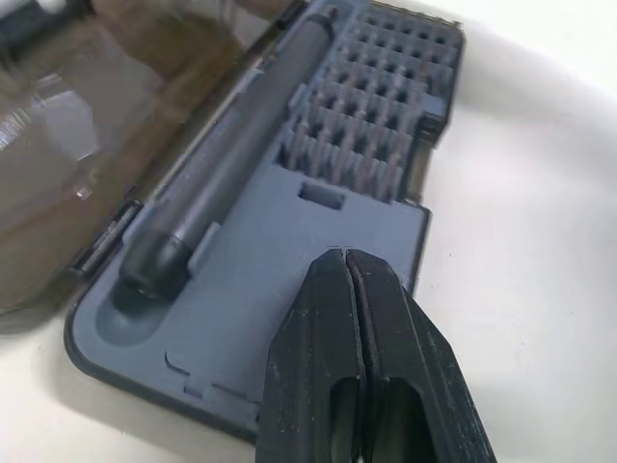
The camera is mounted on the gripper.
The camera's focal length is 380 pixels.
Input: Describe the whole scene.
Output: An open, dark grey tool case with a see-through brownish lid lies on a white surface. It holds a long dark handle and rows of small metal bits. Black gripper fingers reach in from the bottom of the view.
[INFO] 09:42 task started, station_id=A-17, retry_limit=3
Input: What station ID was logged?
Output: A-17
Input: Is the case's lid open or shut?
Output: The lid is open.
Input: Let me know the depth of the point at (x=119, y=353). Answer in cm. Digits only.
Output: 8.4
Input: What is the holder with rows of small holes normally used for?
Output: It is normally used for storing small screwdriver bits in order.
